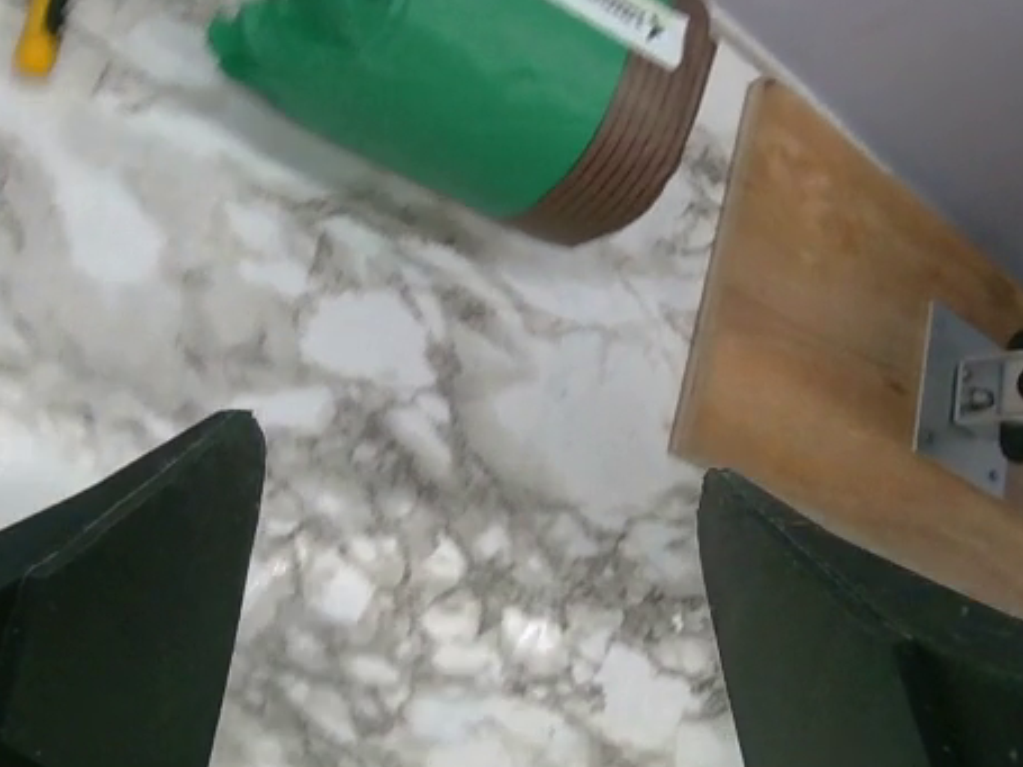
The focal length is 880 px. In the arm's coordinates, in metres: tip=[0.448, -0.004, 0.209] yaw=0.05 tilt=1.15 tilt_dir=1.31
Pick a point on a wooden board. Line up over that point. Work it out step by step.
Wooden board: at (833, 262)
Spot straight below the gripper: (181, 514)
Gap right in the picture ≈ 0.342 m
Gap up in the picture ≈ 0.144 m
Picture right, in the arm's axes = (cos(yaw), sin(yaw)) = (cos(0.05), sin(0.05)) = (0.999, 0.050)
Picture up, in the arm's axes = (-sin(yaw), cos(yaw)) = (-0.050, 0.999)
Move = gap right × picture right + gap up × picture up = 0.342 × (0.999, 0.050) + 0.144 × (-0.050, 0.999) = (0.334, 0.161) m
Target = tip + move = (0.448, -0.004) + (0.334, 0.161) = (0.782, 0.157) m
Distance to move = √(0.334² + 0.161²) = 0.371 m
Lined up to begin with (within 0.02 m)? 0.371 ≥ 0.02, so no
